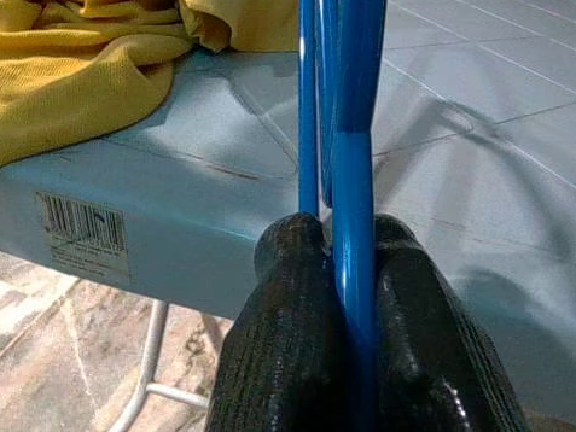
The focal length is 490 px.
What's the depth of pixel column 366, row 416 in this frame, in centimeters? That's 6.5 centimeters.
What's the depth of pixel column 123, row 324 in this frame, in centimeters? That's 101.9 centimeters.
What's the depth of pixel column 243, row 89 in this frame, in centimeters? That's 23.3 centimeters.
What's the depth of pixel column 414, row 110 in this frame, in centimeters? That's 25.1 centimeters.
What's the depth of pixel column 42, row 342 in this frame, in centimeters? That's 96.4 centimeters.
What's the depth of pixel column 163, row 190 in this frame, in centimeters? That's 16.6 centimeters.
